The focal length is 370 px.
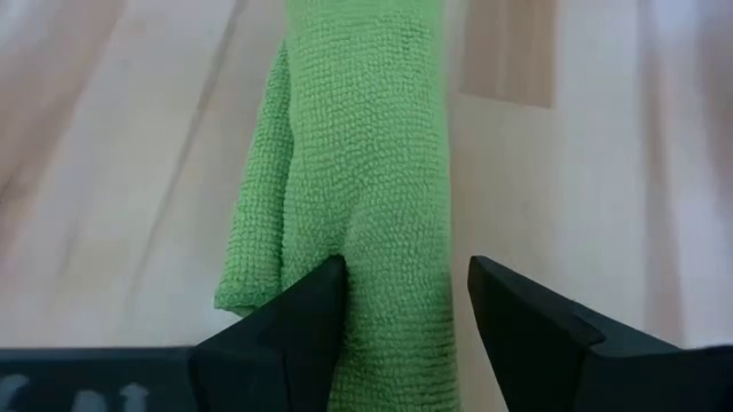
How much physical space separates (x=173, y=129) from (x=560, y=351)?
126mm

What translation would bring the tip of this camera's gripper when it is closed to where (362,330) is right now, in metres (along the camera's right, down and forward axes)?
(-0.012, 0.012, -0.015)

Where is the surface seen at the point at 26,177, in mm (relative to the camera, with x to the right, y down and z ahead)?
(-110, -10, 118)

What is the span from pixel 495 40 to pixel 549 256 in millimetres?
80

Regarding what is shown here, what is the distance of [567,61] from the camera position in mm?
134

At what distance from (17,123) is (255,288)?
4.06 inches

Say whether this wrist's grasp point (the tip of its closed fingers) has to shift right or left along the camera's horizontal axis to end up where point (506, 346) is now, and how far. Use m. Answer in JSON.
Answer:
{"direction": "right", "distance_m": 0.021}

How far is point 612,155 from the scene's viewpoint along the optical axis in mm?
125

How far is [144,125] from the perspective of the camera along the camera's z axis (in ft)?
0.41

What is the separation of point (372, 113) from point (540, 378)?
7.5 centimetres

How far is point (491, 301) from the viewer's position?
9.0 cm

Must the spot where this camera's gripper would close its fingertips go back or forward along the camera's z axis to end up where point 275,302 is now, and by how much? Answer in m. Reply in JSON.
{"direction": "back", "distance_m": 0.034}

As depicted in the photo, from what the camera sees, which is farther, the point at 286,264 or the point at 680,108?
the point at 680,108

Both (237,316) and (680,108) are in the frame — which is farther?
(680,108)

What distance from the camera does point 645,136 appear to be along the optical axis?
0.416 ft

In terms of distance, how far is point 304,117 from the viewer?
10.7cm

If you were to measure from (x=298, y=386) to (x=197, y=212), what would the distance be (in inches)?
2.88

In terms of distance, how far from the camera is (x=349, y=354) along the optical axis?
0.314 ft

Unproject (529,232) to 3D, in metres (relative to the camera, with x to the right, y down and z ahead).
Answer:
(0.051, 0.007, 0.117)

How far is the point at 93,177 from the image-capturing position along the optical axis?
4.67 inches

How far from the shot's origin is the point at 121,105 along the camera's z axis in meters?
0.12

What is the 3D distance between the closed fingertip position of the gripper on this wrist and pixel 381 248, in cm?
1.7

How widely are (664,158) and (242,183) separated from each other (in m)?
0.14

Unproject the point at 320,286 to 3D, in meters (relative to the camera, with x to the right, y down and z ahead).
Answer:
(-0.011, 0.017, 0.084)
